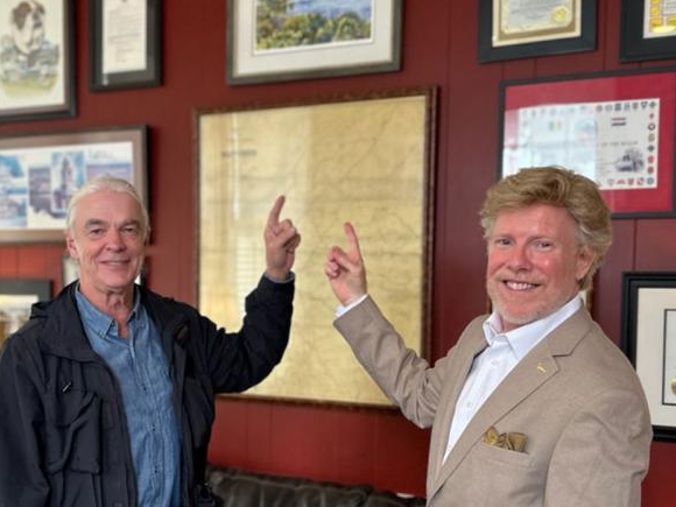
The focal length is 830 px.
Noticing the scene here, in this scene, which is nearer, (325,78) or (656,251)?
(656,251)

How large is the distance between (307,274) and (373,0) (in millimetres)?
1007

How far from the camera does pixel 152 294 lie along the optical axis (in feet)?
6.78

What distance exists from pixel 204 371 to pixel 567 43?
1.60 metres

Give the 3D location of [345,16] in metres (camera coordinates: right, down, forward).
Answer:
(0.03, -0.85, 3.05)

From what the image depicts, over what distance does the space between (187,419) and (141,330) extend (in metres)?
0.23

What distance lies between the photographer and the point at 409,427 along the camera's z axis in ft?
9.56

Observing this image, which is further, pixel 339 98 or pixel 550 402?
pixel 339 98

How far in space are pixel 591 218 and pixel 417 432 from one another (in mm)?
1486

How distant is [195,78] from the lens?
3.36 meters

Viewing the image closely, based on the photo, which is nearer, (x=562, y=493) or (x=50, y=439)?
(x=562, y=493)

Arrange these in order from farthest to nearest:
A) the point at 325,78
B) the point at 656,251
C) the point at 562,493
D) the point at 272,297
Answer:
the point at 325,78 > the point at 656,251 > the point at 272,297 > the point at 562,493

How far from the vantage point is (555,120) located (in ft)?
8.96

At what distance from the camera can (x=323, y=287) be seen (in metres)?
3.06

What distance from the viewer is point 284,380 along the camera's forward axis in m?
3.13

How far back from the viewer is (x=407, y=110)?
294 cm

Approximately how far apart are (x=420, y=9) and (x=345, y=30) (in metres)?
0.28

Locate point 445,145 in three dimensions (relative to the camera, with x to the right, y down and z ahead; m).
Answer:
(0.37, -0.37, 2.91)

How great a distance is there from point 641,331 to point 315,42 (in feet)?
5.05

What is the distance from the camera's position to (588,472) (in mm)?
1383

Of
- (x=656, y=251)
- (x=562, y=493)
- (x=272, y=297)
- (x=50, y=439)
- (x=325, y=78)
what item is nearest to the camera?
(x=562, y=493)

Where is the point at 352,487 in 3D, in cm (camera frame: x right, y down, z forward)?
(5, 80, 279)

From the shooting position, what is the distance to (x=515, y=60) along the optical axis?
2815 mm
